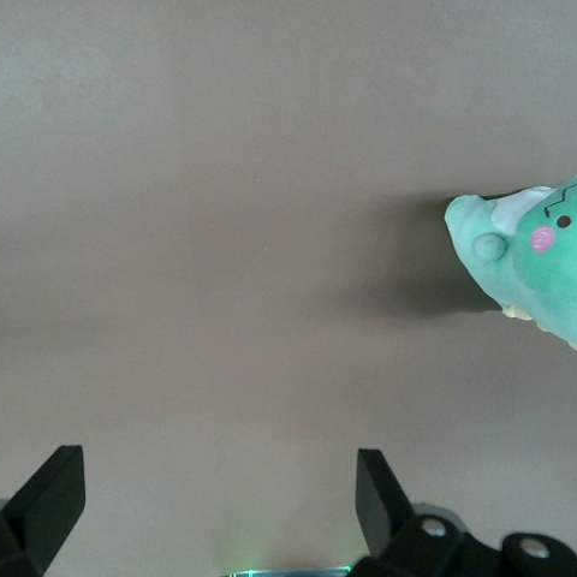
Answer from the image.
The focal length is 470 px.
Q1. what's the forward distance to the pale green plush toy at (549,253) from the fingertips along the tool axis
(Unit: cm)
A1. 15.6 cm

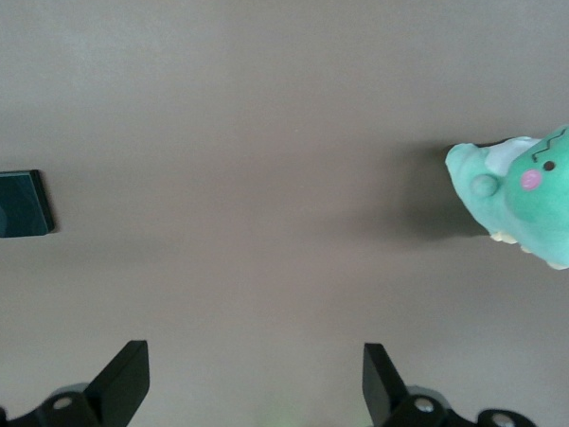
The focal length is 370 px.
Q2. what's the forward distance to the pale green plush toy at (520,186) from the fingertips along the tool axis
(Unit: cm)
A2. 16.3 cm

